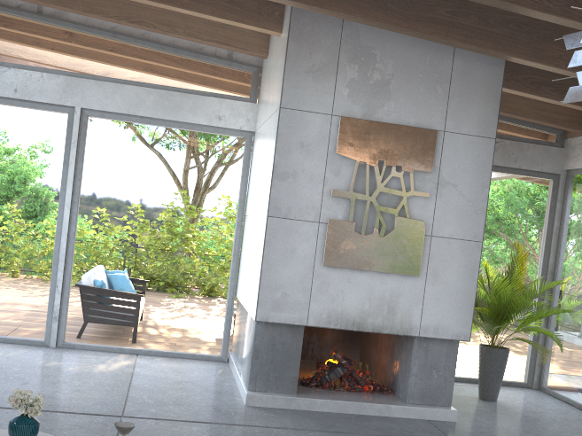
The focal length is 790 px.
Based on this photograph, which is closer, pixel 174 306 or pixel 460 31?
pixel 460 31

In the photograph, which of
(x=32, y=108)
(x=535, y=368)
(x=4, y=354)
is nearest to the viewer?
(x=4, y=354)

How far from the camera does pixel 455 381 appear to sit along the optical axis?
9.49 m

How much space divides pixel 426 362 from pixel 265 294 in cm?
170

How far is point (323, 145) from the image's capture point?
709 centimetres

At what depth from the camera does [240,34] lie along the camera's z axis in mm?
8542

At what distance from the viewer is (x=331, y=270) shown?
710 cm

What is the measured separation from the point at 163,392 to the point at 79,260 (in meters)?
2.37

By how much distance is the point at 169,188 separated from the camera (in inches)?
355

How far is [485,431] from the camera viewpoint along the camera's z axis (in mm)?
7046

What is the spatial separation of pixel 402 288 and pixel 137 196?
339 cm

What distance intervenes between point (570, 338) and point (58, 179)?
6.13 m

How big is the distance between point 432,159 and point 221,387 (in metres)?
2.99

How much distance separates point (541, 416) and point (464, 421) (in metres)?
1.12

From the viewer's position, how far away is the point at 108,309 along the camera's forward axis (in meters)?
8.91

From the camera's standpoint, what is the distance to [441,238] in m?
7.26

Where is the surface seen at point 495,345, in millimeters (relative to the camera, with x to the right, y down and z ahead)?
(2304, 1431, 8737)

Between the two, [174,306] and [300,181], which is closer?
[300,181]

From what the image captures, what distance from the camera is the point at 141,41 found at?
8.91 m

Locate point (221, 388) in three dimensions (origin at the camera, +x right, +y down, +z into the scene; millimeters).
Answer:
(-682, 1662, 7591)

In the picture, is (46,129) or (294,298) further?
(46,129)

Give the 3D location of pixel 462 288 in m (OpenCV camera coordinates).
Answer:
(1.61, 0.66, 7.29)

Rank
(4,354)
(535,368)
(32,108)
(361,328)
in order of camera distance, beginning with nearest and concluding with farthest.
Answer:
(361,328) < (4,354) < (32,108) < (535,368)
